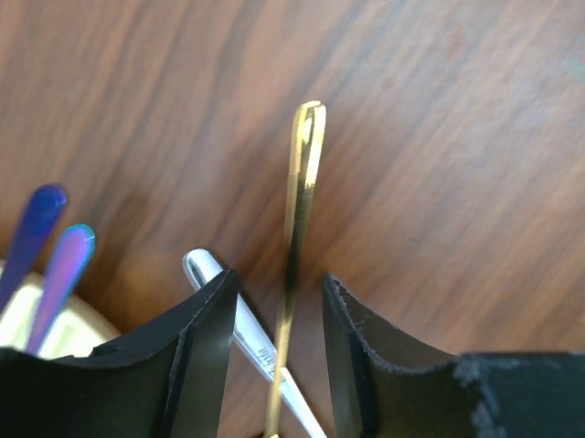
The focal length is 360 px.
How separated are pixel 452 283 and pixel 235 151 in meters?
0.104

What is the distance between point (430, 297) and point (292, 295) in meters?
0.059

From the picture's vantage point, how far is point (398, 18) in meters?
0.125

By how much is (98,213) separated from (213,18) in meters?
0.093

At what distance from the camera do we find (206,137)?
0.140 metres

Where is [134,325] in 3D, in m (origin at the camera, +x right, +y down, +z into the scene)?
(-0.076, 0.048, 0.164)

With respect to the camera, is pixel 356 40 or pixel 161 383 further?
pixel 356 40

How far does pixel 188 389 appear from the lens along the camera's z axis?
0.259 feet

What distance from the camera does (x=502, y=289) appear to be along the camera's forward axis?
0.146m

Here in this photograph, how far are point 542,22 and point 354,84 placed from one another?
67mm

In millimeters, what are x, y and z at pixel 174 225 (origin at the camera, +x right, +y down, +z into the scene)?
(-53, 2, 150)

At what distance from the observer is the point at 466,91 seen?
0.129 m

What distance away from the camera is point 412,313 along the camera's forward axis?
15.2 cm

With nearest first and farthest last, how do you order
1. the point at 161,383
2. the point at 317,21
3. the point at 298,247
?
the point at 161,383
the point at 317,21
the point at 298,247

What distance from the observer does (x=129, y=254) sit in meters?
0.155

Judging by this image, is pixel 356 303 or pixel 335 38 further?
pixel 335 38

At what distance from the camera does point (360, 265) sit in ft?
0.486

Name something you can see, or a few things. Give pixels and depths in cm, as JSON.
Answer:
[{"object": "silver utensil", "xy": [206, 269], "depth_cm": 15.1}, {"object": "gold utensil", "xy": [302, 192], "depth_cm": 14.2}]
